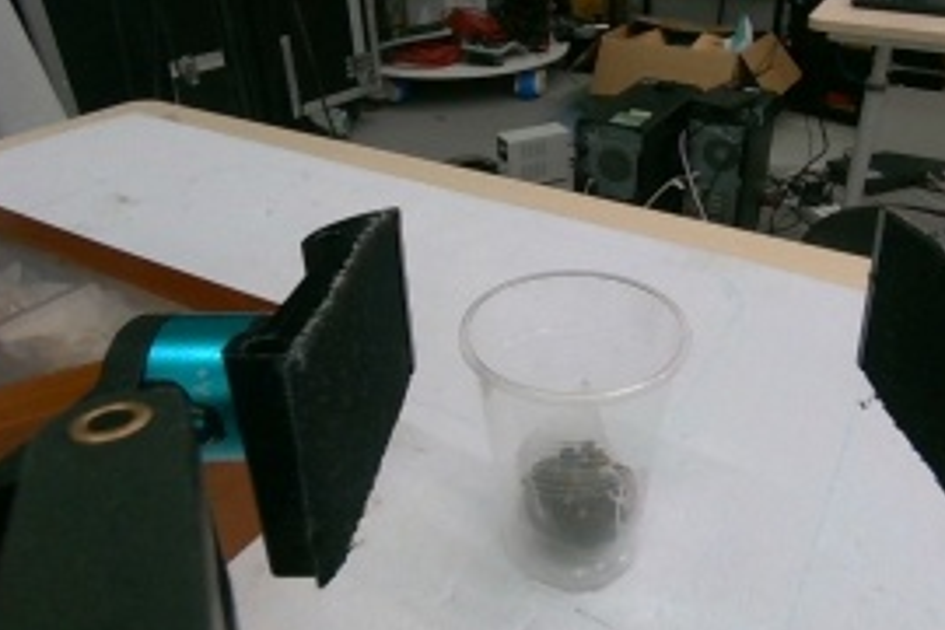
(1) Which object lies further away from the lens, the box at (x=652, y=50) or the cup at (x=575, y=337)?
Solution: The box is further.
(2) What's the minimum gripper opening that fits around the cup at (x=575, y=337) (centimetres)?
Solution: My estimate is 5.5 cm.
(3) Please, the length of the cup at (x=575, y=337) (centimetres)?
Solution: 10.4 cm or so.
